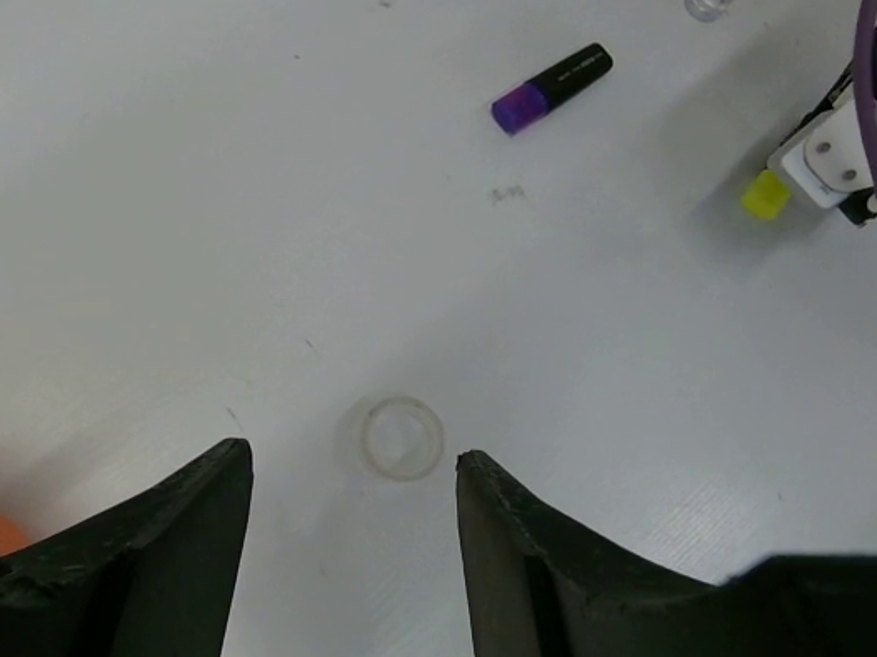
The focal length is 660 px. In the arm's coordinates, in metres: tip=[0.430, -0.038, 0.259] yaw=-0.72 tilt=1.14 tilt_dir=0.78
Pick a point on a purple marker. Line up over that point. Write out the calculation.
Purple marker: at (561, 82)
Going straight down, the gripper lands at: (310, 521)
Error right in the image ≈ 0.167 m
Error up in the image ≈ 0.304 m
Image right, in the arm's axes = (cos(yaw), sin(yaw)) = (cos(-0.72), sin(-0.72)) = (0.752, -0.659)
Image up, in the arm's axes = (-sin(yaw), cos(yaw)) = (0.659, 0.752)
Move = error right * image right + error up * image up = 0.167 * (0.752, -0.659) + 0.304 * (0.659, 0.752) = (0.326, 0.119) m
Target = tip + move = (0.430, -0.038) + (0.326, 0.119) = (0.756, 0.081) m
Length of the move = sqrt(0.326^2 + 0.119^2) = 0.347 m
Already lined up (within 0.02 m)? 0.347 >= 0.02, so no
